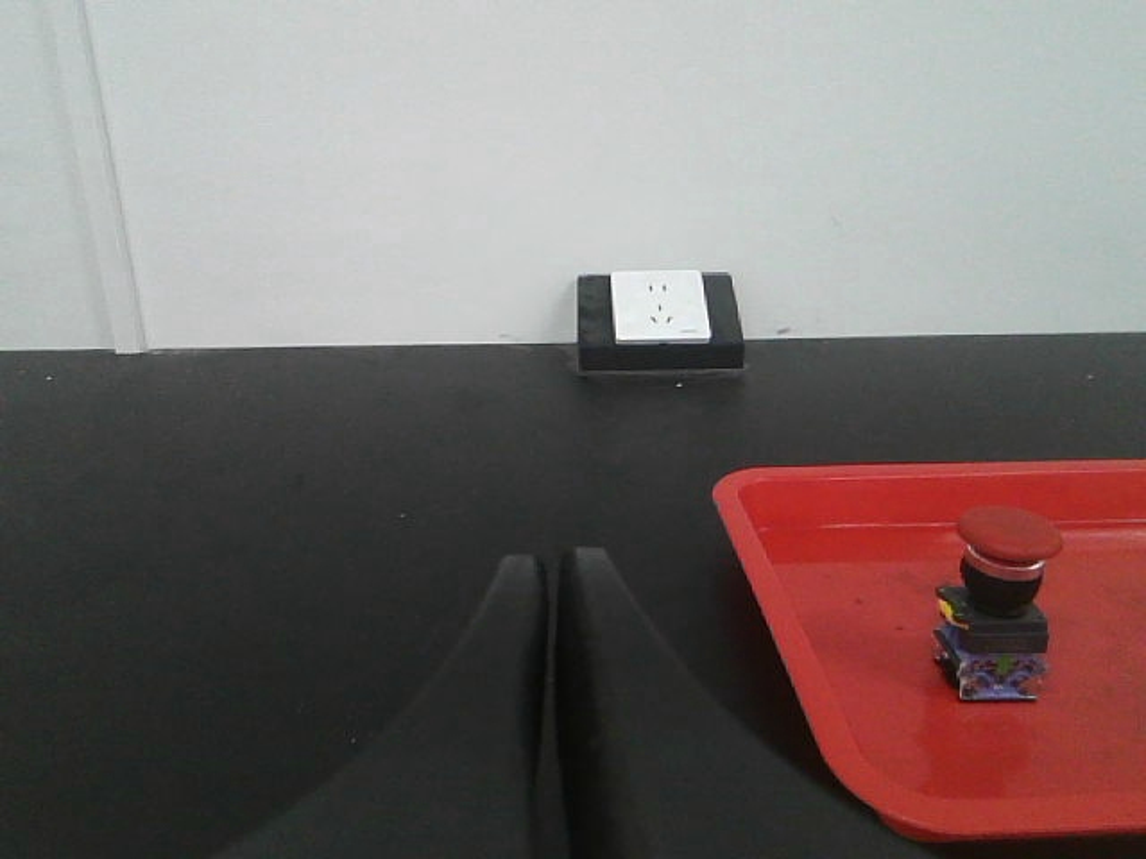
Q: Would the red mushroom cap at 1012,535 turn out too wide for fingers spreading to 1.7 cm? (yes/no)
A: yes
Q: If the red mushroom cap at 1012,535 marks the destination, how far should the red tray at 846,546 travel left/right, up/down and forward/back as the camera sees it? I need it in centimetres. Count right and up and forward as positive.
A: 2.1, 2.9, -13.7
